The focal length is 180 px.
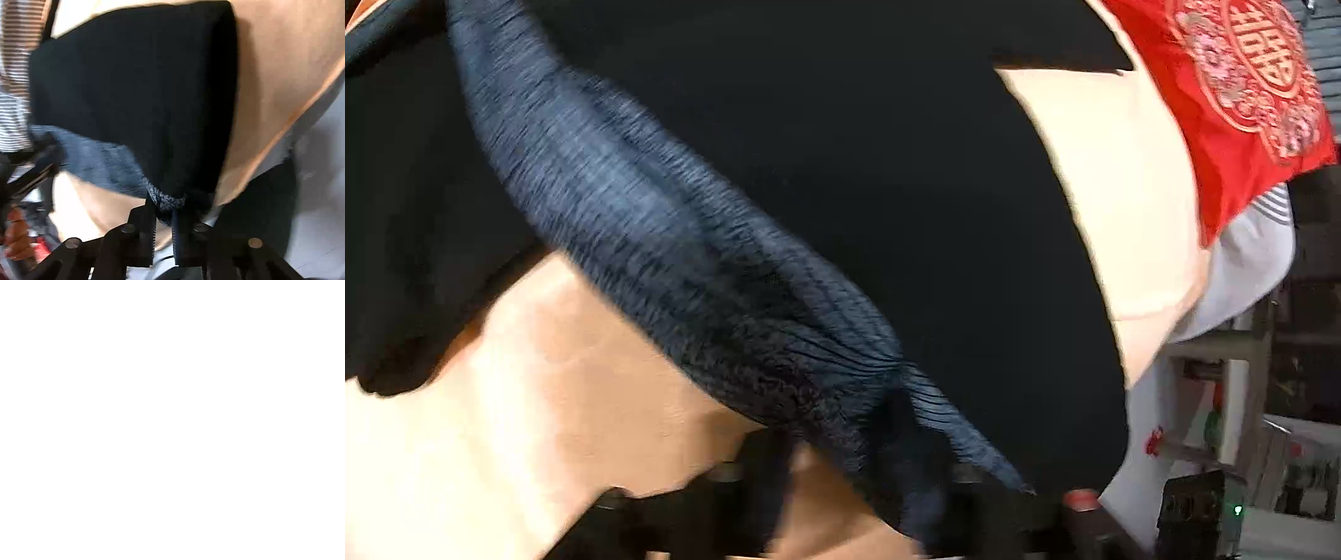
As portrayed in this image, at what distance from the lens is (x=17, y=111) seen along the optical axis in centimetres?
42.5

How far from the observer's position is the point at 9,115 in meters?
0.415

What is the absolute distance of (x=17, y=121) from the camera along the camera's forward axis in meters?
0.445

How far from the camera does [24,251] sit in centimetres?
13.5

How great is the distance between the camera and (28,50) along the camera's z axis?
33.7 centimetres

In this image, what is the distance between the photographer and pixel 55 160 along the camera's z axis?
0.663 feet

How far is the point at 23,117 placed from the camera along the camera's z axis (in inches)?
17.74

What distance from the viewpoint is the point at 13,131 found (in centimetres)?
45.2
